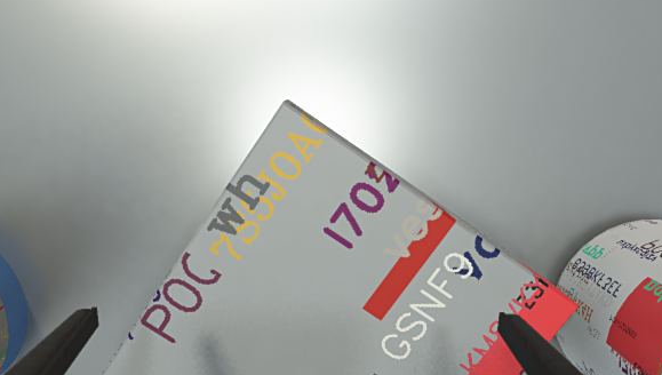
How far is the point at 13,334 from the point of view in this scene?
0.21 m

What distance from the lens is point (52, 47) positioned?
0.671 feet

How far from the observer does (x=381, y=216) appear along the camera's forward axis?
17.6cm

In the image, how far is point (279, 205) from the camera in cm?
17.4

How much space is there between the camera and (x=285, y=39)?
0.680 feet

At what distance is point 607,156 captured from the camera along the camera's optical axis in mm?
218

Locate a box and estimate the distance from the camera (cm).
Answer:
[319, 328], 18.1 cm

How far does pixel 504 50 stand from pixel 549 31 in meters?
0.02

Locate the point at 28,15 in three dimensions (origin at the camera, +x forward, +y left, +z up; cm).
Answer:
(20.2, 10.6, 6.0)

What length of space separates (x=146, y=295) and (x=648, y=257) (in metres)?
0.17

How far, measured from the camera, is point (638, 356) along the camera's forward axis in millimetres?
166

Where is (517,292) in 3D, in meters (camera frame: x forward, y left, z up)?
(0.181, -0.056, -0.032)

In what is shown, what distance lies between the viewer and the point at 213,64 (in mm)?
208
